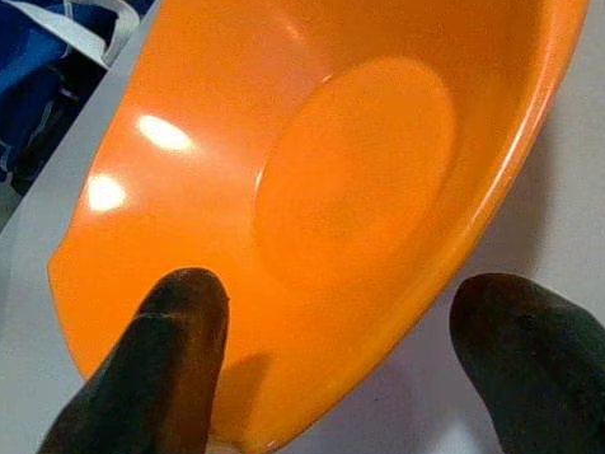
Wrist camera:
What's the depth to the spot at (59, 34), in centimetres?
50.8 cm
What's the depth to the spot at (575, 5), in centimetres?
7.8 cm
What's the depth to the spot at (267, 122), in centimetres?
22.0 cm
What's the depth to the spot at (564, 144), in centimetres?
13.0 cm
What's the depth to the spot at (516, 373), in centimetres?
7.6 cm
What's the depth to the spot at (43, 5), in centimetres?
52.1 cm
